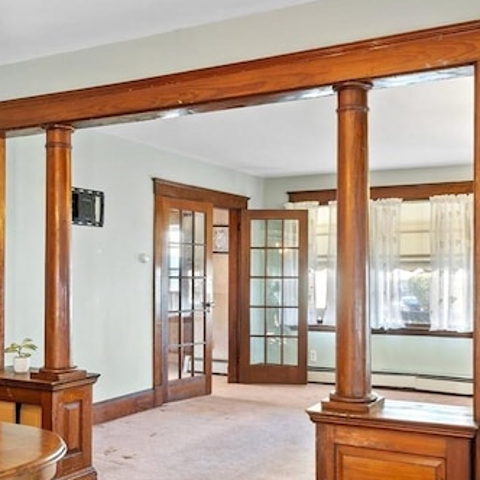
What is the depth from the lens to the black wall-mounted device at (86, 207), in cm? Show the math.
Opposite edges: (88, 189), (88, 226)
Physical span across the view ~ 30.5 cm
Span in the image = 226 - 189 = 37 px
Focal length ~ 620 px
Distance = focal length * physical span / span in the image = 620 * 30.5 / 37 = 511.1 cm
